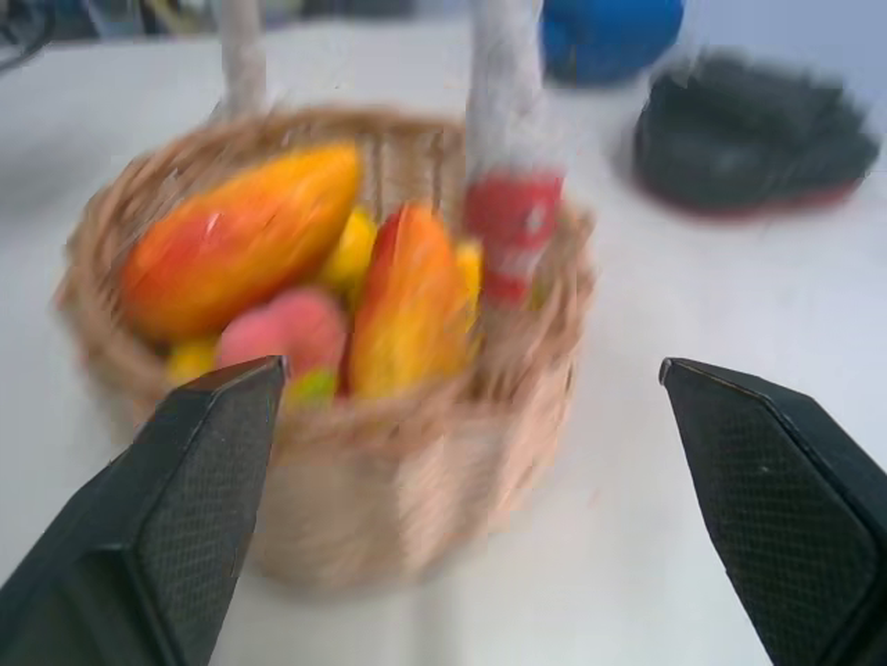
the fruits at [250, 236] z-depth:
20.3 cm
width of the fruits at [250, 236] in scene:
4.7 cm
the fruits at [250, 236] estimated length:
10.9 cm
